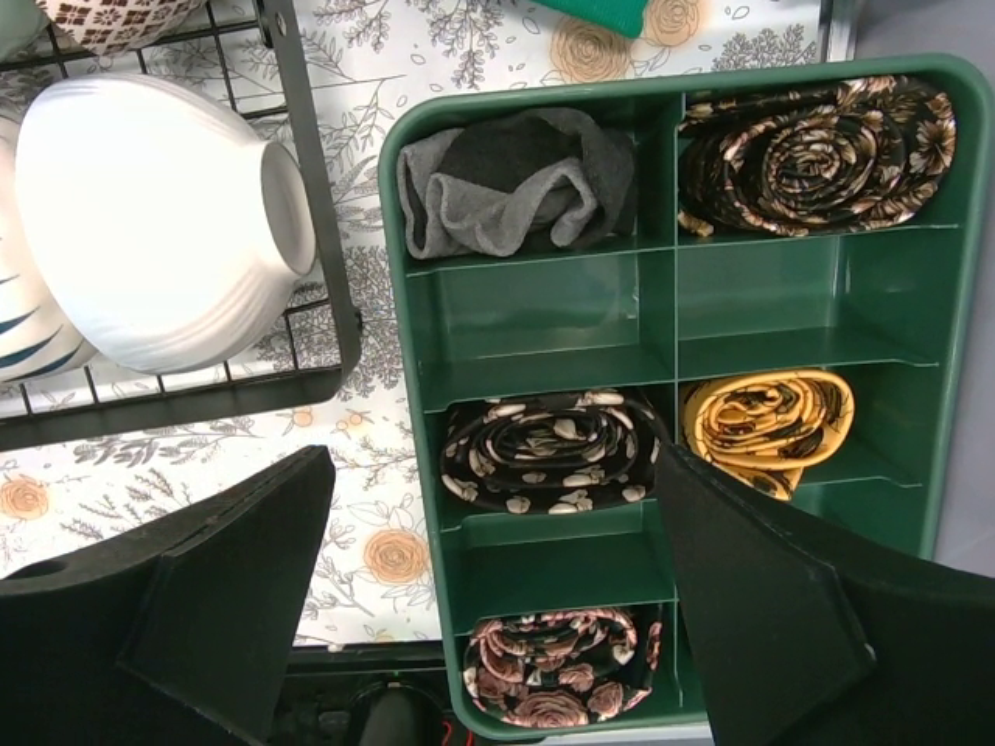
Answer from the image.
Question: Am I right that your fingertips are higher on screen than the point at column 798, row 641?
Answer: yes

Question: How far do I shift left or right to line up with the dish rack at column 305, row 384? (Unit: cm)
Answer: 9 to the left

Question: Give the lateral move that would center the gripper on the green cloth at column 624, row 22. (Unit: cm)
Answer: 6 to the right

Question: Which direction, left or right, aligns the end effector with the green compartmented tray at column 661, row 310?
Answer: right

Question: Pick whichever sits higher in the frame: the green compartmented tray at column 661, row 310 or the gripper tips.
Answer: the green compartmented tray at column 661, row 310

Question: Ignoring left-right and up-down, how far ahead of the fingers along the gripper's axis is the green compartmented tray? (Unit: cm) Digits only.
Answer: 13

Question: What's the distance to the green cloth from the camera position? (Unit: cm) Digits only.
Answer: 27

